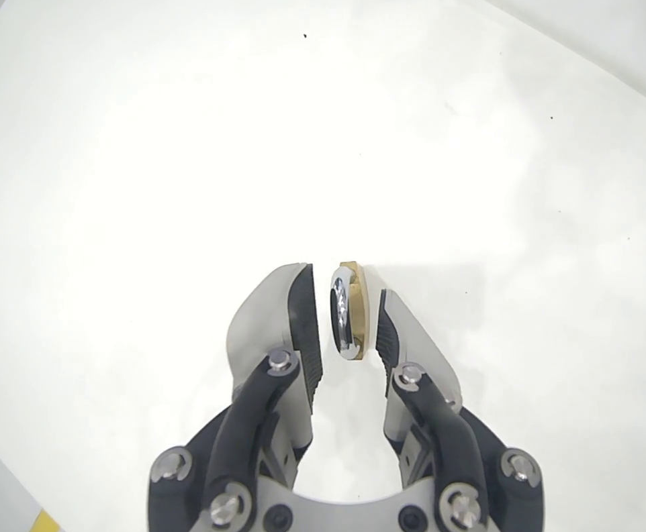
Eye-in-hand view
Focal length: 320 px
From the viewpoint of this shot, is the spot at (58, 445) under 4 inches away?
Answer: no
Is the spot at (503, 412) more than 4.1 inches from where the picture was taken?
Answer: yes
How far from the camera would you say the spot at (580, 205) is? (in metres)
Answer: Close to 0.153 metres.
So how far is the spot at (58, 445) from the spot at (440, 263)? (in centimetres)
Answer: I'd say 27.5 centimetres.
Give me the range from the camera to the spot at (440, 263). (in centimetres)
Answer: It's about 16.7 centimetres away.
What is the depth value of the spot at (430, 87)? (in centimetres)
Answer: It's 17.4 centimetres away.
